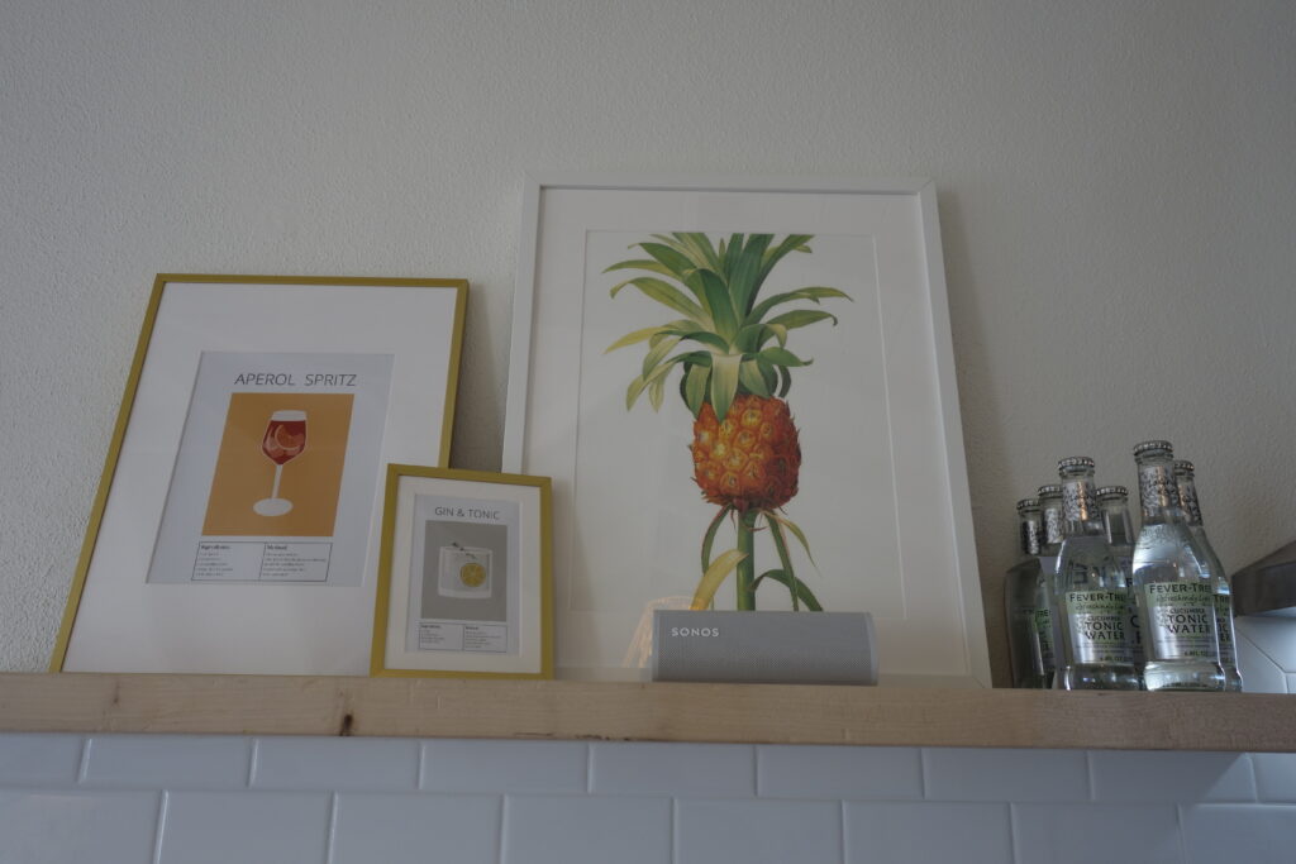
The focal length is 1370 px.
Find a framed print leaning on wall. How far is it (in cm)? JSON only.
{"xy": [744, 414], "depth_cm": 118.5}
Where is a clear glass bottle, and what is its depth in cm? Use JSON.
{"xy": [1173, 583], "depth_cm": 102.7}
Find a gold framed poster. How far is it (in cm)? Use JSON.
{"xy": [261, 473], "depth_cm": 116.6}
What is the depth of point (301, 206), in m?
1.275
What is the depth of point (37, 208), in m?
1.283
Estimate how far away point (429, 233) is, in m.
1.266
